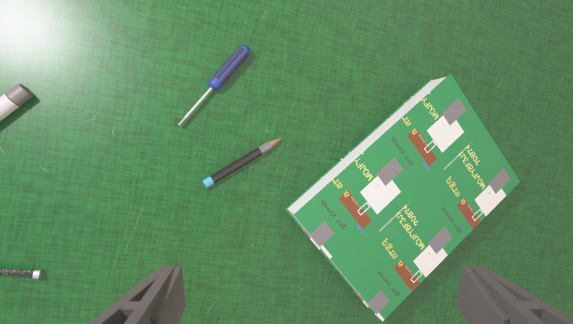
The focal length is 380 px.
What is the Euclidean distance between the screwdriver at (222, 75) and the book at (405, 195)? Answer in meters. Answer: Roughly 0.234 m
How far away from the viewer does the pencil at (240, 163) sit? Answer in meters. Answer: Roughly 0.392 m
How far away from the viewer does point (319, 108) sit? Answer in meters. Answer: Roughly 0.420 m
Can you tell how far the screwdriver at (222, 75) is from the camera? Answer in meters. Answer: Roughly 0.378 m
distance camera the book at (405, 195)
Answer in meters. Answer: Roughly 0.415 m
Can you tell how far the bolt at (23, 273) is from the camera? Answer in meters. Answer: Roughly 0.347 m
